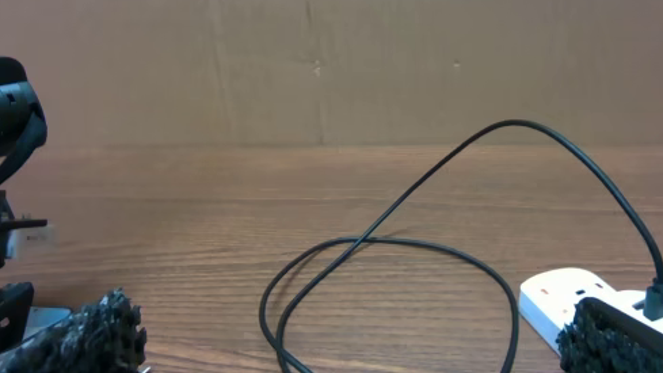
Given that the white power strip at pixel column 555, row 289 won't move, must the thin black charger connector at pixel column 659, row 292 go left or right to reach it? Left.
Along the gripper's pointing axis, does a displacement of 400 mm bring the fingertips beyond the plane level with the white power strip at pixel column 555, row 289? Yes.
